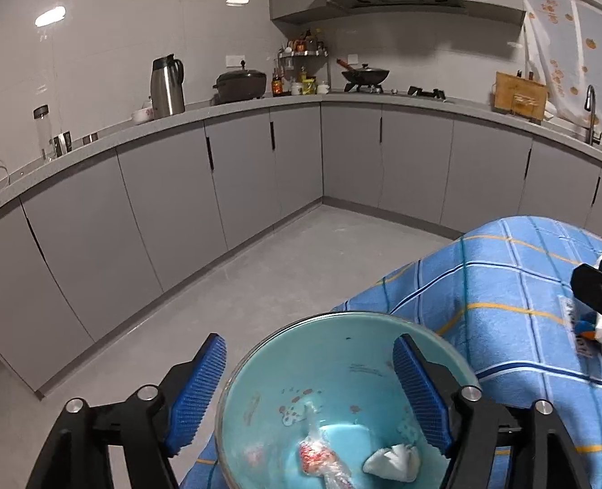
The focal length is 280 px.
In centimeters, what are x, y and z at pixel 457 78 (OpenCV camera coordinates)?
(103.5, -115.5, 141.8)

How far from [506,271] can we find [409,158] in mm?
1295

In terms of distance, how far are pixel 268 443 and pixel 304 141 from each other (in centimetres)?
156.7

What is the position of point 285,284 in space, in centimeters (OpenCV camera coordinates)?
(-7.0, 18.1, 125.1)

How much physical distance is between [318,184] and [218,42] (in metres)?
1.23

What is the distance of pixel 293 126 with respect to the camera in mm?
1475

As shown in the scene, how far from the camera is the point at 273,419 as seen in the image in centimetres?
27.3

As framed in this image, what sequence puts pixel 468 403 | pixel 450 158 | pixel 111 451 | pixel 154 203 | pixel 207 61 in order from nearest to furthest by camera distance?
pixel 468 403 < pixel 111 451 < pixel 154 203 < pixel 450 158 < pixel 207 61

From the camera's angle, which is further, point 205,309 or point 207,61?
point 207,61

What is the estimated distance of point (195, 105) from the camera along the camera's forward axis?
1.50 m

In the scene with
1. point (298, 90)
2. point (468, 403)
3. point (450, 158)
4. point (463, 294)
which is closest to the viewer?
point (468, 403)

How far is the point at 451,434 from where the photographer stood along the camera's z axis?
56 mm

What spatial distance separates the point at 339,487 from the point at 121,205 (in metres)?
1.02

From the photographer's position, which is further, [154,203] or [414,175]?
[414,175]

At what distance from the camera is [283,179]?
1550 millimetres

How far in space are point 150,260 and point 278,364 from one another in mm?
966

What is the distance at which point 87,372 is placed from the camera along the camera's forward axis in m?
0.80

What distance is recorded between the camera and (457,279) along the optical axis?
0.983ft

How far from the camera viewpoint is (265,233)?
1.60 m

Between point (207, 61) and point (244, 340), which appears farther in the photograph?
point (207, 61)

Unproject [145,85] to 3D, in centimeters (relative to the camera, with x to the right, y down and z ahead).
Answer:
(-87.2, -91.3, 120.7)

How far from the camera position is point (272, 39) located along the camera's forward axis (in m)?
1.75

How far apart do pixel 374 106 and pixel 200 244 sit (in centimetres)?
117.3
